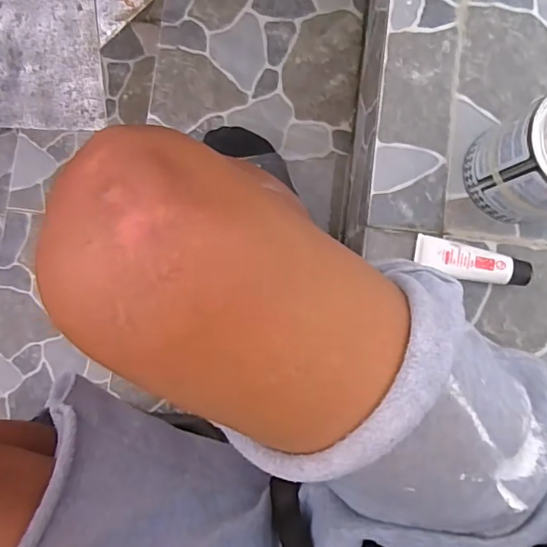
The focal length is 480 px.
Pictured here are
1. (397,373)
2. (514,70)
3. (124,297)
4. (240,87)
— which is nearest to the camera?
(124,297)

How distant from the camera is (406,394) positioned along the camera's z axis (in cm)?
22.7

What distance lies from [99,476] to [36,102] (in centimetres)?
24.1

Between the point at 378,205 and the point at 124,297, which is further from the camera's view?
the point at 378,205

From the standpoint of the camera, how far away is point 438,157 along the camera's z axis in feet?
1.726

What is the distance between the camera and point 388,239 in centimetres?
52.8

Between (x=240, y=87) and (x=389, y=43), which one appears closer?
(x=389, y=43)

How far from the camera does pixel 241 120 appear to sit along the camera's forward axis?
687 millimetres

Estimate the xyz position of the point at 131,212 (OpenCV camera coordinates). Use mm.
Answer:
(-53, -23, 173)

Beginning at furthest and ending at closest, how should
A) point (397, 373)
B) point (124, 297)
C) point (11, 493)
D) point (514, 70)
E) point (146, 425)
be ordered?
1. point (514, 70)
2. point (146, 425)
3. point (11, 493)
4. point (397, 373)
5. point (124, 297)

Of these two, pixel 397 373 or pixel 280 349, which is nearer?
pixel 280 349

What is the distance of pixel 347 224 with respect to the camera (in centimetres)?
67.4

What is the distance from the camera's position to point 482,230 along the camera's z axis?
533 mm

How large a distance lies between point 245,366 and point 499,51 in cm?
50.3

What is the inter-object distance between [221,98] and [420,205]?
1.100 ft

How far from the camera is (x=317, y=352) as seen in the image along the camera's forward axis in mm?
205

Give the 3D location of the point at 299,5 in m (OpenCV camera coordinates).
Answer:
(0.037, -0.398, 0.684)

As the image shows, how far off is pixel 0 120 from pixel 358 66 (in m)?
0.596

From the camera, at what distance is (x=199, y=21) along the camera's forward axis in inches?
26.62

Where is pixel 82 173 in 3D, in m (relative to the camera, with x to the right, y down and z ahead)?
(-0.077, -0.041, 0.183)

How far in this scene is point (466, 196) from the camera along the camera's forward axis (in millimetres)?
526

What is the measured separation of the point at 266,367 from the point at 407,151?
0.397 meters

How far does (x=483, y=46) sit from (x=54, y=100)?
492mm
